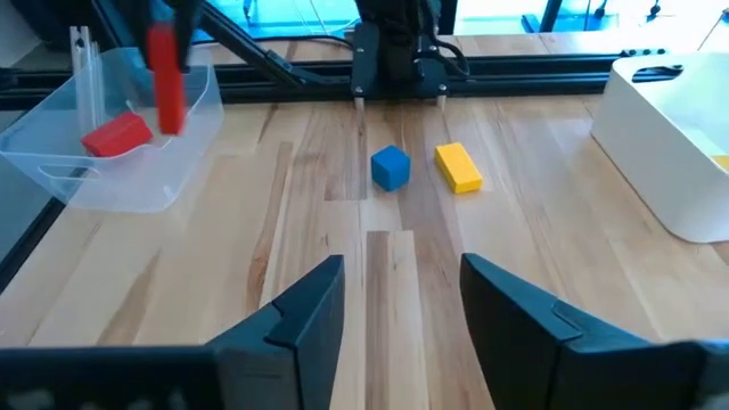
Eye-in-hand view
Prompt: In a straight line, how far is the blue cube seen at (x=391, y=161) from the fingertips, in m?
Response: 0.273 m from the fingertips.

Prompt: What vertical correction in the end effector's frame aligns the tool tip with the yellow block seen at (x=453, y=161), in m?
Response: Move 0.038 m down.

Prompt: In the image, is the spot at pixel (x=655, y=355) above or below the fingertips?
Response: In the image, the spot at pixel (x=655, y=355) is below the fingertips.

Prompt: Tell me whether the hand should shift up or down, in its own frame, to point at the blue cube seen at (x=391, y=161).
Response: Move down.

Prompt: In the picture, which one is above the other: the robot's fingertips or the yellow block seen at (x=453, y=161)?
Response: In the picture, the yellow block seen at (x=453, y=161) is above the robot's fingertips.

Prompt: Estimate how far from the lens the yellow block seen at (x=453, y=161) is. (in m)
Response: About 0.393 m from the camera.

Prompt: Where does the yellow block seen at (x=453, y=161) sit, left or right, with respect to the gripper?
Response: Right, that's it.

